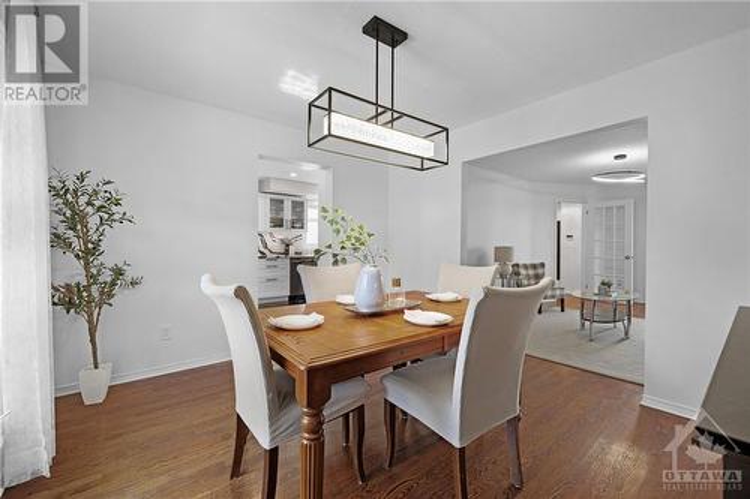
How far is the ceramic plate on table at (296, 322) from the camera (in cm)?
157.9
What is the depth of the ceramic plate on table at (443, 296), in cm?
224.1
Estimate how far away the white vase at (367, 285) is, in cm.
181.7
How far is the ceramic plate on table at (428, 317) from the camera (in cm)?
167.0
